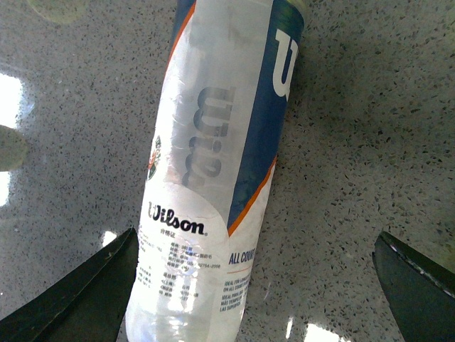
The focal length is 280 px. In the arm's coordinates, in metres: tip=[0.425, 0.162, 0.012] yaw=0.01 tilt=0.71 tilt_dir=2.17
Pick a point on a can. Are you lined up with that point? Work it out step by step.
Can: at (225, 94)
Where the gripper would land if lowered vertically: (300, 215)
Gap right in the picture: about -0.023 m
Gap up in the picture: about 0.061 m
Picture right, in the arm's axes = (cos(yaw), sin(yaw)) = (cos(0.01), sin(0.01)) = (1.000, 0.010)
Picture up, in the arm's axes = (-sin(yaw), cos(yaw)) = (-0.010, 1.000)
Move = gap right * picture right + gap up * picture up = -0.023 * (1.000, 0.010) + 0.061 * (-0.010, 1.000) = (-0.024, 0.061) m
Target = tip + move = (0.425, 0.162) + (-0.024, 0.061) = (0.401, 0.223) m
Length of the move = sqrt((-0.024)^2 + 0.061^2) = 0.066 m
Lined up (within 0.02 m)? 0.066 >= 0.02, so no
